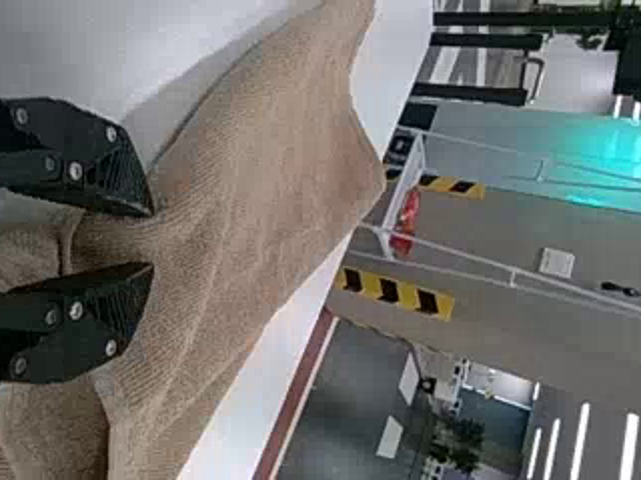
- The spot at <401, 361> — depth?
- Roughly 5.99m.
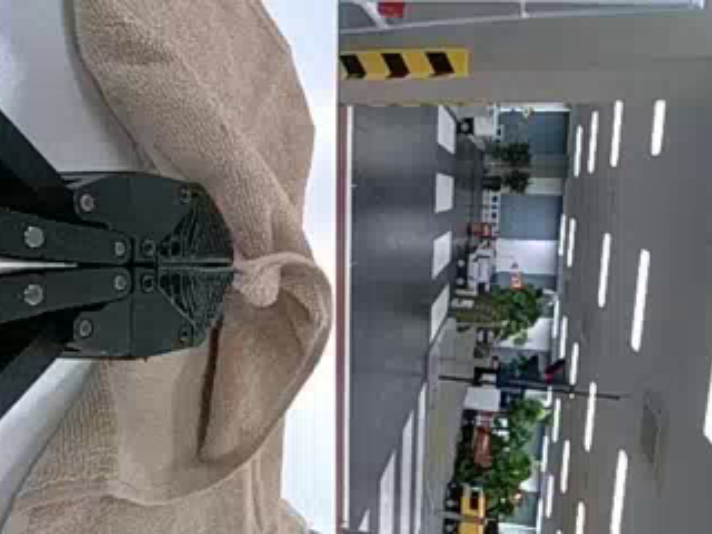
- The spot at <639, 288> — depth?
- Roughly 5.67m.
